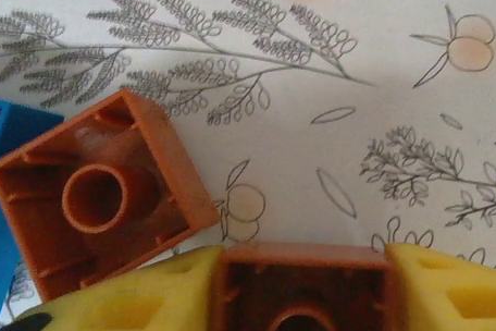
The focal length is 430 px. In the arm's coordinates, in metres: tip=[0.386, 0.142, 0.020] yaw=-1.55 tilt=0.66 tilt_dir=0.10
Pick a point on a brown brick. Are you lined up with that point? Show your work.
Brown brick: at (299, 291)
Spot straight below the gripper: (306, 266)
Offset right in the picture ≈ -0.001 m
Offset up in the picture ≈ -0.004 m
Picture right, in the arm's axes = (cos(yaw), sin(yaw)) = (cos(-1.55), sin(-1.55)) = (0.021, -1.000)
Picture up, in the arm's axes = (-sin(yaw), cos(yaw)) = (1.000, 0.021)
Move = offset right × picture right + offset up × picture up = -0.001 × (0.021, -1.000) + (-0.004) × (1.000, 0.021) = (-0.004, 0.001) m
Goal = tip + move = (0.386, 0.142) + (-0.004, 0.001) = (0.382, 0.143) m
Distance to move = √((-0.004)² + 0.001²) = 0.004 m
Lined up (within 0.02 m)? 0.004 < 0.02, so yes
